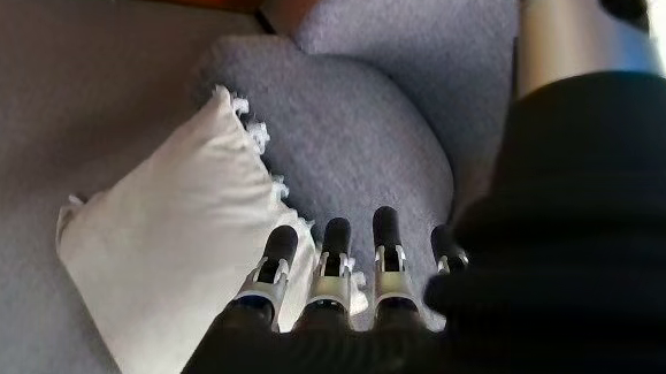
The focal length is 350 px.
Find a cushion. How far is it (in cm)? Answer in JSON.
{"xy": [178, 236], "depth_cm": 47.0}
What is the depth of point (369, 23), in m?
0.780
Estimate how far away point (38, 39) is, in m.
0.727
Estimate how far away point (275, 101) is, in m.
0.566
